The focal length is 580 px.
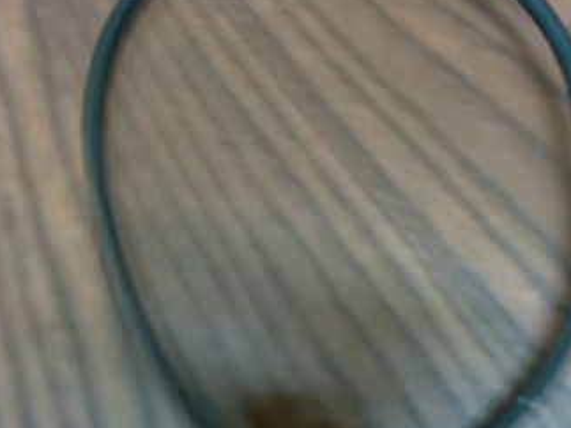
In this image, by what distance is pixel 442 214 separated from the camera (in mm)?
117

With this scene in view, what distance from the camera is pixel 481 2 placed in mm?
138

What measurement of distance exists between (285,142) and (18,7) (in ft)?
0.252

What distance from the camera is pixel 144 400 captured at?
104 millimetres

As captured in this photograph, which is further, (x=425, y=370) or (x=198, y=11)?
(x=198, y=11)

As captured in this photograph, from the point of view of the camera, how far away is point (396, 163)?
12.2 centimetres

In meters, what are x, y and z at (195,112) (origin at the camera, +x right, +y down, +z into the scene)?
(-0.020, -0.022, 0.129)

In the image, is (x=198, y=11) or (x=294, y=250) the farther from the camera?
(x=198, y=11)

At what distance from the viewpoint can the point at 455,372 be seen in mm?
104

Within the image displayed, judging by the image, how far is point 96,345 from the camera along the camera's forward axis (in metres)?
0.109

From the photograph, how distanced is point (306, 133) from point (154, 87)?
37 mm

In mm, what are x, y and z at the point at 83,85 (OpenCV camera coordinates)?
(-46, -29, 133)

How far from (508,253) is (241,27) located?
0.079 m

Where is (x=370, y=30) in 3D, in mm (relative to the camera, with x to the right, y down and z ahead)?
(20, -42, 136)

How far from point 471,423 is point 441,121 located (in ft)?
0.206

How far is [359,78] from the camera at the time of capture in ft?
0.429

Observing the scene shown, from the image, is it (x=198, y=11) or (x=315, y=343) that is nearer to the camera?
(x=315, y=343)

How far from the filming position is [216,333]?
109 mm

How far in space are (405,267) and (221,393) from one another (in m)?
0.043

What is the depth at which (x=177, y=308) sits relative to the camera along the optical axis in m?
0.111

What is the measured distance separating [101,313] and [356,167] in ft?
0.196
